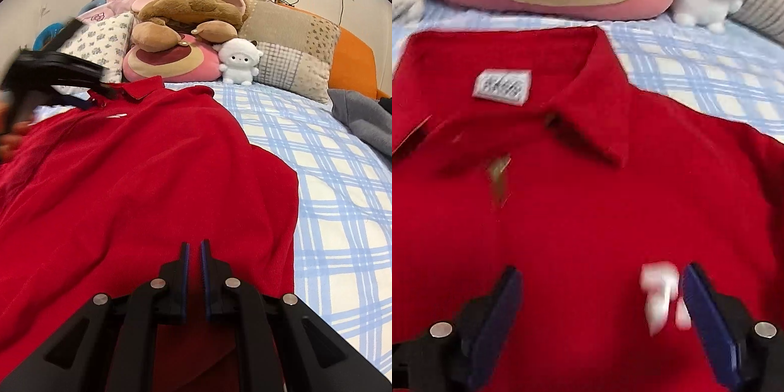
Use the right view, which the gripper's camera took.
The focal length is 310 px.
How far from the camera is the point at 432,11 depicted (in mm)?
330

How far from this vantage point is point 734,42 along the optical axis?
38.3cm

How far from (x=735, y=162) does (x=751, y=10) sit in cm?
44.1

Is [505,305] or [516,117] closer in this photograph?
[505,305]

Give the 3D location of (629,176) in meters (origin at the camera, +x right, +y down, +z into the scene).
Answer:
(0.024, -0.011, 0.180)

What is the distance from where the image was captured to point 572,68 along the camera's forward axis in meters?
0.227

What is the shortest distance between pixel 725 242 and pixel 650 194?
0.170ft

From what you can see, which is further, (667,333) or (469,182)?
(469,182)

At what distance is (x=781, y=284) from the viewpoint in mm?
147

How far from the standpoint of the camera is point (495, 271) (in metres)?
0.137

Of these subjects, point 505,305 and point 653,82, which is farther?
point 653,82

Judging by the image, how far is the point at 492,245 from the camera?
144mm

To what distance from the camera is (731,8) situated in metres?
0.363

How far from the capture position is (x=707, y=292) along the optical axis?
0.306 ft

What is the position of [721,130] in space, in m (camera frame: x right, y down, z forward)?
(0.101, -0.050, 0.217)

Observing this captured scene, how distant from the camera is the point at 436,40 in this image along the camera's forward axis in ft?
0.676

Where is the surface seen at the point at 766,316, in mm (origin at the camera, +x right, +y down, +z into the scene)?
(95, 65, 138)

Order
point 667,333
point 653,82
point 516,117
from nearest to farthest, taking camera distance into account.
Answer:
1. point 667,333
2. point 516,117
3. point 653,82

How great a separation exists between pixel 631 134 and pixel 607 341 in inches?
5.05

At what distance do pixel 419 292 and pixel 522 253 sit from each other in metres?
0.055

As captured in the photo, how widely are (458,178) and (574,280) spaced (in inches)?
3.45

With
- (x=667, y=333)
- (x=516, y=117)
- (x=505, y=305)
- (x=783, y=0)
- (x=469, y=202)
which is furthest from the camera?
(x=783, y=0)

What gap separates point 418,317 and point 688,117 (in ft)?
0.703
